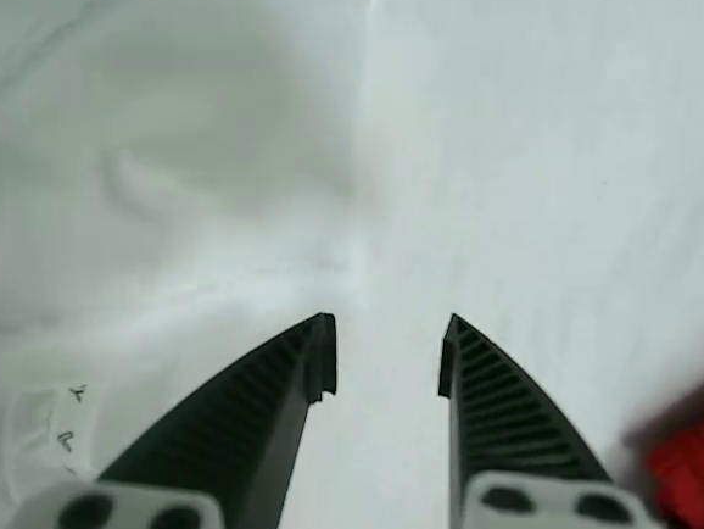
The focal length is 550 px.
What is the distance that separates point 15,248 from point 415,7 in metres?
0.130

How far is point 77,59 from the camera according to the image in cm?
14.2

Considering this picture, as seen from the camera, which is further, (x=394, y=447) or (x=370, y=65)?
(x=394, y=447)

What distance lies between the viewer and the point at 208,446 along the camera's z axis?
0.298 feet

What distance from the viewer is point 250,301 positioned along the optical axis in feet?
0.541

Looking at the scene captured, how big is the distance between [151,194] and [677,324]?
15.9cm

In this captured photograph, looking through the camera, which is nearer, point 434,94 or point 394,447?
point 434,94

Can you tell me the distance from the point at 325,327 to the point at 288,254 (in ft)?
0.125

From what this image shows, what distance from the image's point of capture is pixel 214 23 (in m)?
0.139

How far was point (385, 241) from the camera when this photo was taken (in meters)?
0.160

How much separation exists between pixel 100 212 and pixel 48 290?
1.18 inches

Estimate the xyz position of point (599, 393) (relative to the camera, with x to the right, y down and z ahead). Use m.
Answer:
(0.078, 0.040, 0.176)

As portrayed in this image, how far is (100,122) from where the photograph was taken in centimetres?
14.7

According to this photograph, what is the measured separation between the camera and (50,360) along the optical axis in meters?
0.169

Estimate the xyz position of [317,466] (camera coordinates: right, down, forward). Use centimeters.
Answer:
(-1.1, 6.6, 18.4)

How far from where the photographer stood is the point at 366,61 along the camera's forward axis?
0.143 metres

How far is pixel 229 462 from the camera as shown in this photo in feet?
0.288

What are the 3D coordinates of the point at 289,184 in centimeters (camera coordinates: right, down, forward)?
(-1.8, -2.2, 15.4)

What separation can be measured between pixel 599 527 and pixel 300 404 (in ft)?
0.200

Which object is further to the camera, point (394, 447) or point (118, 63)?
point (394, 447)

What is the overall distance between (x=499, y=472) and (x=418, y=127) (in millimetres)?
94
